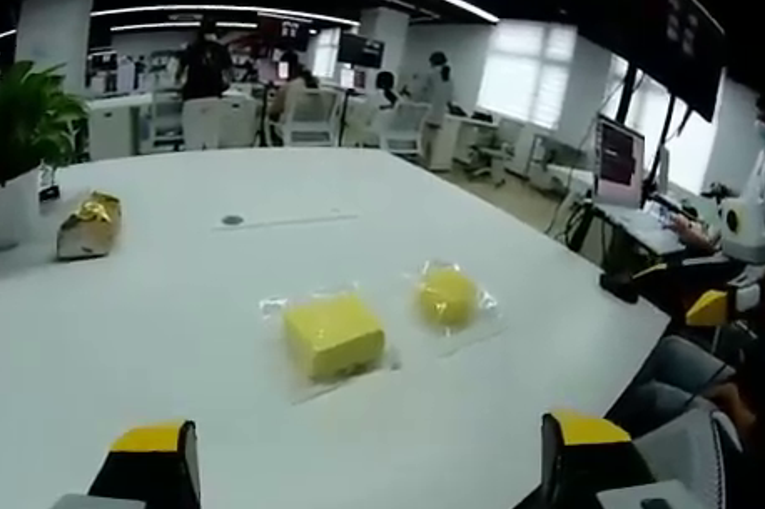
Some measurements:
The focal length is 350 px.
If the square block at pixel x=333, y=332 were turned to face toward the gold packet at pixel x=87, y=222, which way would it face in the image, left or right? left
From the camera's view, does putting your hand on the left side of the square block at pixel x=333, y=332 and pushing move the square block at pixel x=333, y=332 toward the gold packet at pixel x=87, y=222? no
